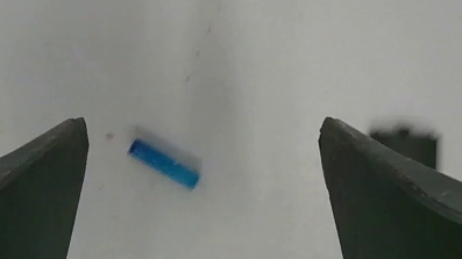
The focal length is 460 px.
Measured from the fingertips, the blue battery is 12.4 centimeters away.
